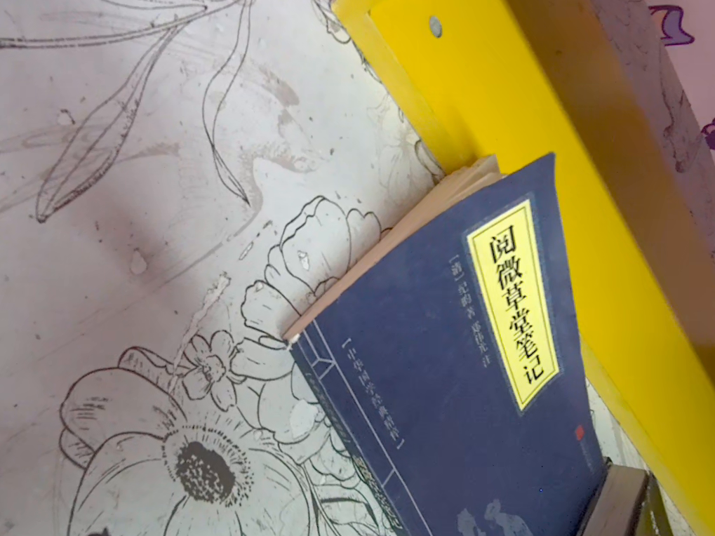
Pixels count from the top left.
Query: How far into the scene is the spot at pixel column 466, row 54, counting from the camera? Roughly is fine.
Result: Roughly 10 inches.
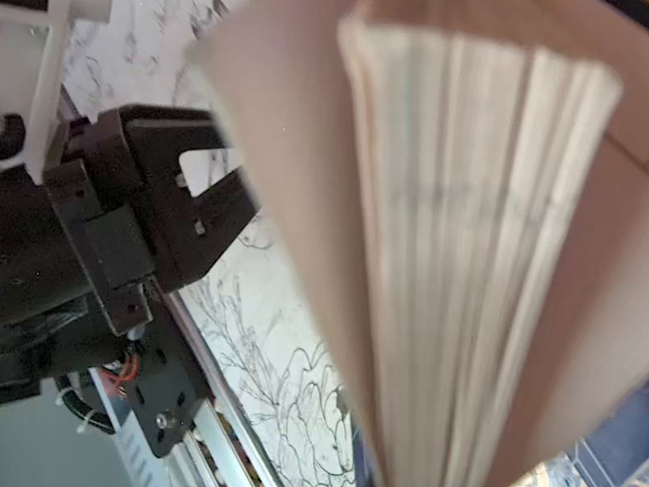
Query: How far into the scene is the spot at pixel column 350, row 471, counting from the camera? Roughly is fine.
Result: Roughly 13 inches.
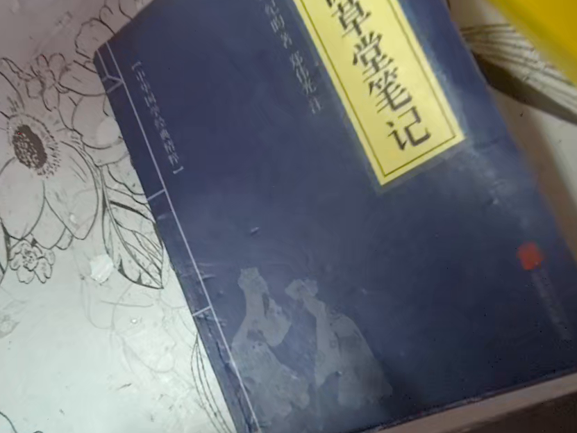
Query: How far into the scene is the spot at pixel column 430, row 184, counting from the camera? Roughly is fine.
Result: Roughly 6 inches.
